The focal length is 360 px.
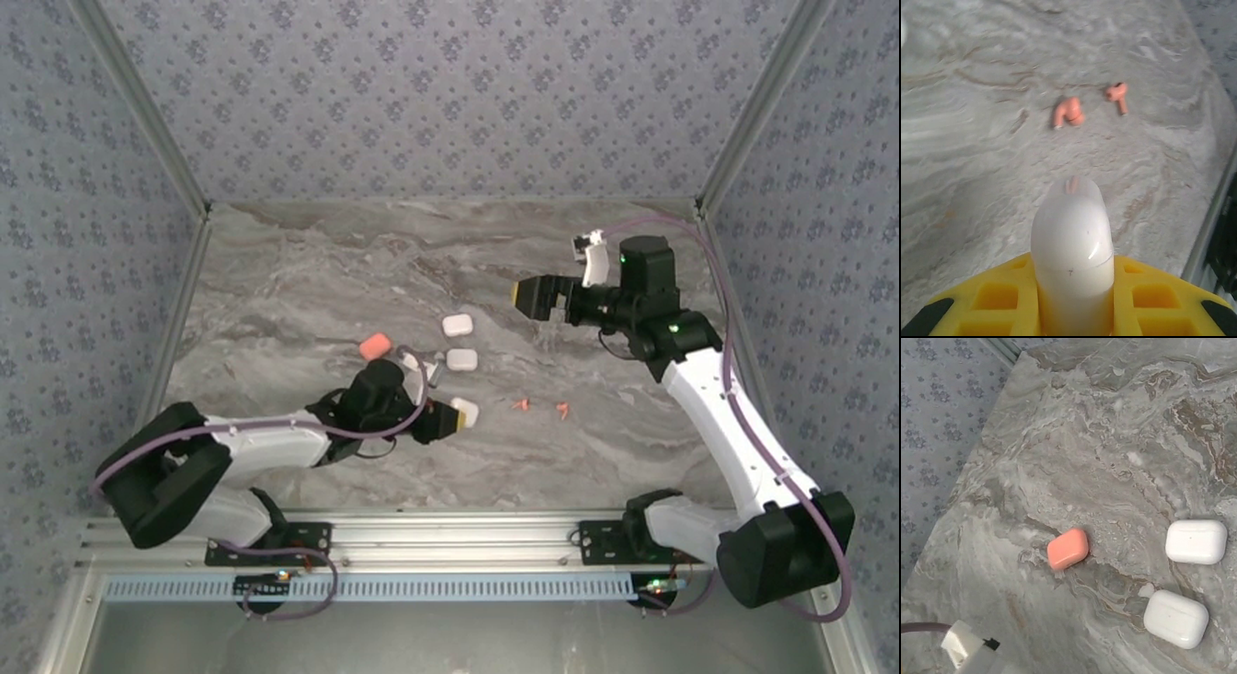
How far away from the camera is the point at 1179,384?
1.568 ft

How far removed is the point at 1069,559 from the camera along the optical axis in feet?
1.470

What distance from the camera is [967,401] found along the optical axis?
0.840 meters

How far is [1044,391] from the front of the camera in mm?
696

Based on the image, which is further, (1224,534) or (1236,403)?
(1236,403)

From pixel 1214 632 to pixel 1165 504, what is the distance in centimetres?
15.1

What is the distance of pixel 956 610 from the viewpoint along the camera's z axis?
0.583 metres

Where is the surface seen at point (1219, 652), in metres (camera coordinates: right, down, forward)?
(0.134, 0.130, 0.311)

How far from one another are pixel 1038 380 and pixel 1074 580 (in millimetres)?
448

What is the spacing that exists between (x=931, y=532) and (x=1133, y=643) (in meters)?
0.600

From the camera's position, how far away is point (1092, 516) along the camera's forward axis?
1.569ft

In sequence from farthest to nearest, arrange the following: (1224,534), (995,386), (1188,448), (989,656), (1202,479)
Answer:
(995,386)
(1188,448)
(1202,479)
(1224,534)
(989,656)

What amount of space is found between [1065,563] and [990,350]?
627 mm

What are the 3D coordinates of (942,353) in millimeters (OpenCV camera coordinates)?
(-275, -329, 785)

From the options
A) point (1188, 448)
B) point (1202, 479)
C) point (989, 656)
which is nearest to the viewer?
point (989, 656)

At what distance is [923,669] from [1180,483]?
49.4cm

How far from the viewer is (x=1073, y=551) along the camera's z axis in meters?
0.447

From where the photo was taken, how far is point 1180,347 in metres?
0.507

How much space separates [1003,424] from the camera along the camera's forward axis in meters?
0.745

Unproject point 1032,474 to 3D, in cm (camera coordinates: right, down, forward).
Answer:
(-6.1, -5.2, 60.5)

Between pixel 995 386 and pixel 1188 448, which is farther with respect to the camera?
pixel 995 386

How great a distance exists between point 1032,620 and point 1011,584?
75 millimetres

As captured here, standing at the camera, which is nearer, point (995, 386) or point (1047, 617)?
point (1047, 617)
